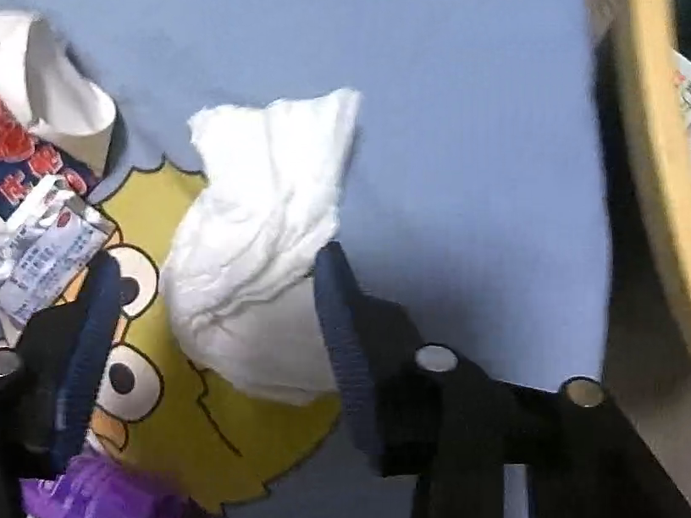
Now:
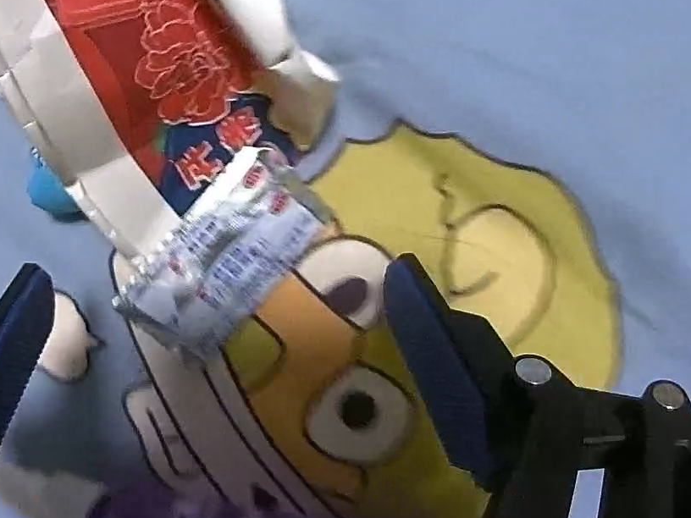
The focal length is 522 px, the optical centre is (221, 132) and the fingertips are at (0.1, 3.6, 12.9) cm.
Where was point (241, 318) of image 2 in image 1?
[47, 297]
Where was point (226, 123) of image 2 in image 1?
[34, 158]
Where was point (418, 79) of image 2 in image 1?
[176, 124]
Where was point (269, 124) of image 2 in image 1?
[70, 157]
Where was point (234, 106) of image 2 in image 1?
[38, 146]
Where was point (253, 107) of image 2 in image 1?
[53, 146]
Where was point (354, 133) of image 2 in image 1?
[138, 162]
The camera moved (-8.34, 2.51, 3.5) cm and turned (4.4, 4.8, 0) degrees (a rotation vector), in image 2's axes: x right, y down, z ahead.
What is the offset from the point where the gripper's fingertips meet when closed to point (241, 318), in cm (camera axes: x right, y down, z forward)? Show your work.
Match in image 1: (47, 297)
Lens distortion: large, but it mostly cancels out here
Without the rotation = (47, 297) rotated by (-4.4, -4.8, 0) degrees = (-9, 349)
Shift in x = -9 − 241 = -250 px
Pixels from centre = -9 − 221 = -230 px
Depth = (focal length × move right − pixels from centre × move ahead) ÷ shift = (522 × (-8.34) − (-230) × 3.5) ÷ (-250) = (-4353.48 − (-805)) ÷ (-250) = -3548.48 ÷ (-250) = 14.2 cm
Right of the camera ≈ 0.6 cm
Down from the camera ≈ 5.3 cm
From the fingertips = (right, down, depth) − fingertips = (0.6, 5.3, 14.2) − (0.1, 3.6, 12.9) = (0.5, 1.7, 1.3) cm
Would closing now pinch that exact spot? no
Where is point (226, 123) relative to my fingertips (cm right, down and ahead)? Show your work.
Match in image 1: (34, 158)
Lens distortion: small
Without the rotation = (34, 158) rotated by (-4.4, -4.8, 0) degrees = (-19, 200)
Shift in x = -19 − 226 = -245 px
Pixels from centre = -19 − 221 = -240 px
Depth = (focal length × move right − pixels from centre × move ahead) ÷ shift = (522 × (-8.34) − (-240) × 3.5) ÷ (-245) = (-4353.48 − (-840)) ÷ (-245) = -3513.48 ÷ (-245) = 14.3 cm
Right of the camera = (x − centre x) × depth ÷ focal length = (226 − 221) × 14.3 ÷ 522 = 0.1 cm
Down from the camera = (y − centre y) × depth ÷ focal length = (123 − 132) × 14.3 ÷ 522 = -0.2 cm
From the fingertips = (right, down, depth) − fingertips = (0.1, -0.2, 14.3) − (0.1, 3.6, 12.9) = (0.0, -3.8, 1.4) cm
Would closing now pinch that exact spot? no
